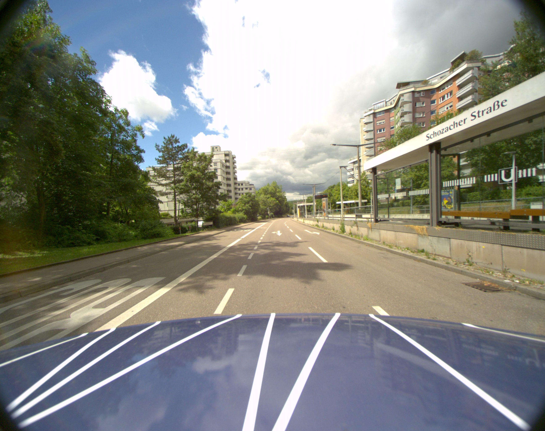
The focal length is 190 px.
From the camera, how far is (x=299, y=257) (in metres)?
7.57

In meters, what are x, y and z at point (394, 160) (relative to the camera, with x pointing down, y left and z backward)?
(-2.19, -4.68, -7.41)

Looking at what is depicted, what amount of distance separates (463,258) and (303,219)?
1230 inches

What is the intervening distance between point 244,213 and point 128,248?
35608mm

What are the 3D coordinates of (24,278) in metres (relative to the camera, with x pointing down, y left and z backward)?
(1.76, 7.19, -5.51)

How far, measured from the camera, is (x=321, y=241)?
37.9 feet

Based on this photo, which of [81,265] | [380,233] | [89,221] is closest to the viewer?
[81,265]

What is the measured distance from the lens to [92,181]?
39.2 feet

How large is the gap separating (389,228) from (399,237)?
2.36 feet

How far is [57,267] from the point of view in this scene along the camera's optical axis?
6.51 meters

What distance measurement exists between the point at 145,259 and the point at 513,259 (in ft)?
36.6

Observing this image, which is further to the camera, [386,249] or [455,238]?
[386,249]

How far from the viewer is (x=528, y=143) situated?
67.7 ft

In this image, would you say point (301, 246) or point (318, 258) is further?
point (301, 246)

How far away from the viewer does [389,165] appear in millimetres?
8121

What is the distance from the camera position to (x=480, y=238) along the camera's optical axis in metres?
4.55

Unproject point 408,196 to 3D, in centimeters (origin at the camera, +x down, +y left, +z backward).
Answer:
(-79, -498, -706)

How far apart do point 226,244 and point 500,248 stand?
1117 centimetres

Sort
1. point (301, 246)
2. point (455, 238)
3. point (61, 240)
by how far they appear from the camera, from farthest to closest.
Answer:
point (61, 240) → point (301, 246) → point (455, 238)

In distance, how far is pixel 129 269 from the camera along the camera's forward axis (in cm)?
673

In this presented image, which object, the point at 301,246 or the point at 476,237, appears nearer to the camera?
the point at 476,237

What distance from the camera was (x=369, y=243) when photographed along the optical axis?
374 inches

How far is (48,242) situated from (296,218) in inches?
1790
